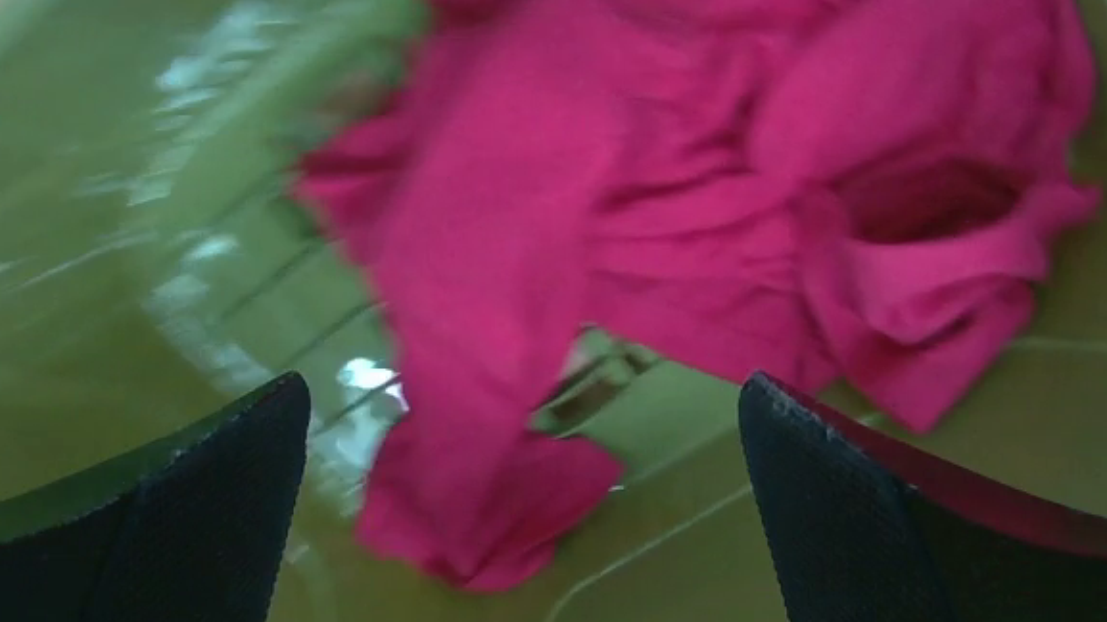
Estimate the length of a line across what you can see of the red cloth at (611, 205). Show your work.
Actual span ~ 26.9 cm
Edge pixels: (350, 252), (1083, 122)
Span in pixels = sqrt((1083 - 350)**2 + (252 - 122)**2) = 744 px
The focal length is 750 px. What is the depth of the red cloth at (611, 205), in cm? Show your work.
Distance from the camera = focal length * actual span / span in pixels = 750 * 26.9 / 744 = 27.1 cm
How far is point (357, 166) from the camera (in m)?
0.268
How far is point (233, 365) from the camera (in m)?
0.325
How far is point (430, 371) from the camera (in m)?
0.298
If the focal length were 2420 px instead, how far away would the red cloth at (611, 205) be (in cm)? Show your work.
Distance from the camera = focal length * actual span / span in pixels = 2420 * 26.9 / 744 = 87.5 cm
